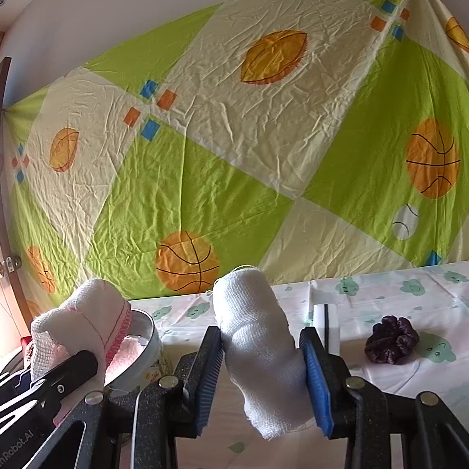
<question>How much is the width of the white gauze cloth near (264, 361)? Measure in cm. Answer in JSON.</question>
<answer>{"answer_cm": 3.2}</answer>
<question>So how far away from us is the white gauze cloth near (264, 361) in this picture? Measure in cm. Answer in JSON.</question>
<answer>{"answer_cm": 10.1}</answer>
